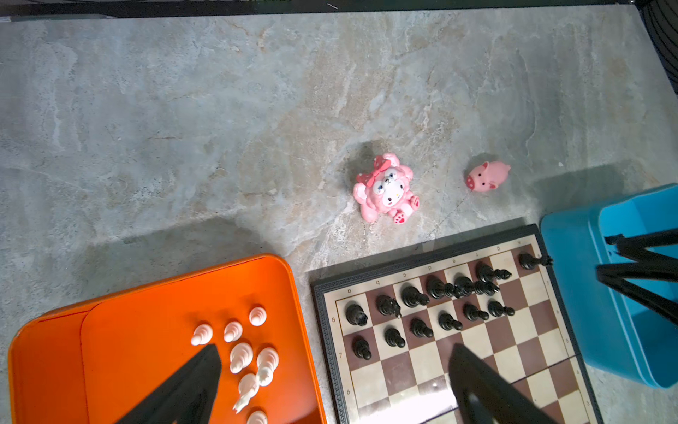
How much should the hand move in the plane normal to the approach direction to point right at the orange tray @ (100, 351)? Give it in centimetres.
19.9 cm left, 9.8 cm down

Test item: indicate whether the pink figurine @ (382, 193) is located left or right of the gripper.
Right

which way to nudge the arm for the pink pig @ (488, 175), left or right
Right

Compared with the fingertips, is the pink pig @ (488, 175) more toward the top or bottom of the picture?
Top

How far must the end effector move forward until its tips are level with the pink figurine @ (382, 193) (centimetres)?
16.2 cm

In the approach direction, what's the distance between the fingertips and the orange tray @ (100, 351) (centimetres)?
7.5 cm

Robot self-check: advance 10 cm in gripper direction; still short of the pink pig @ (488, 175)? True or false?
True

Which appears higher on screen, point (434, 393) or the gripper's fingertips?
The gripper's fingertips

